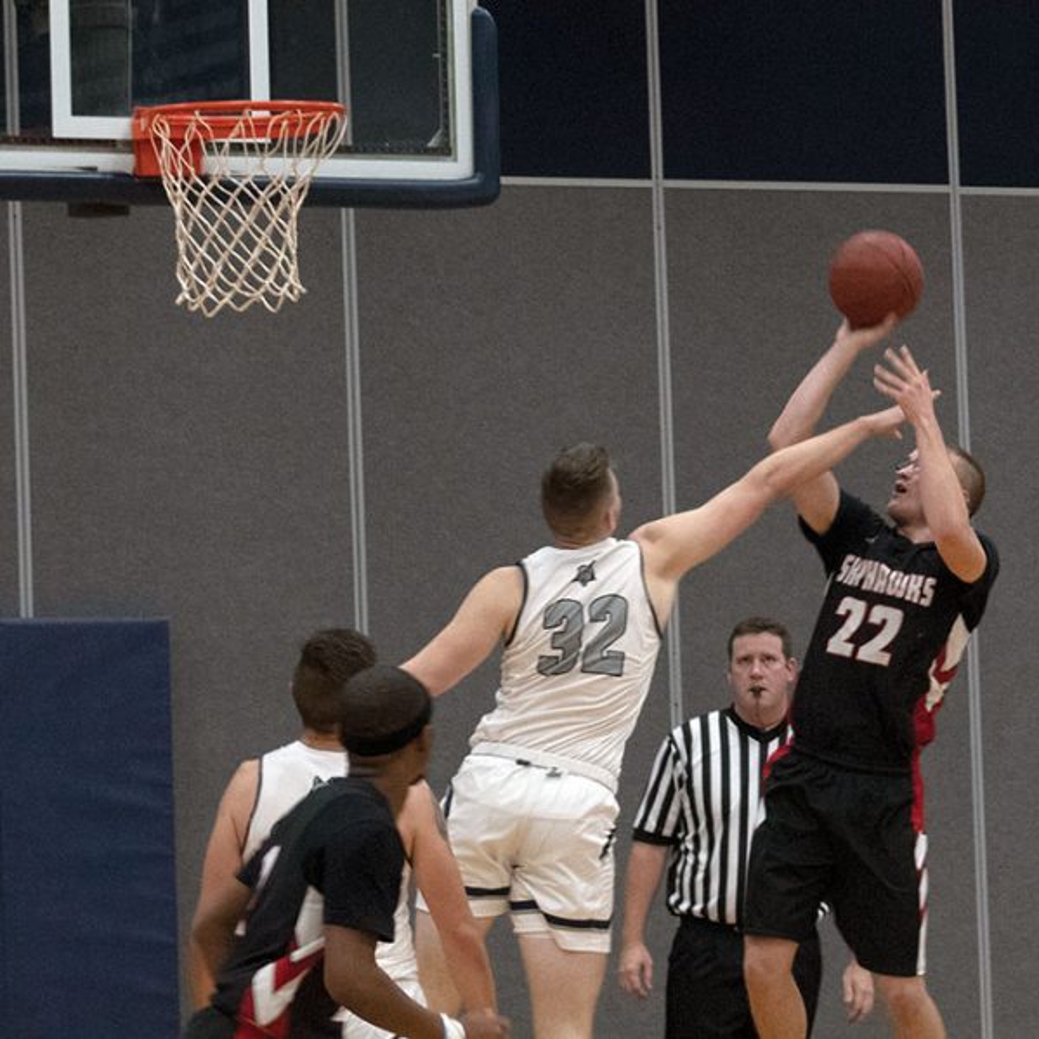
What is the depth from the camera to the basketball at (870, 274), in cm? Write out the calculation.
Edges: (870, 229), (870, 329)
True size across the line of sight: about 30.7 cm
Size in the image = 329 - 229 = 100 px
Focal length: about 4930 px
Distance = focal length * true size / size in the image = 4930 * 30.7 / 100 = 1513.5 cm
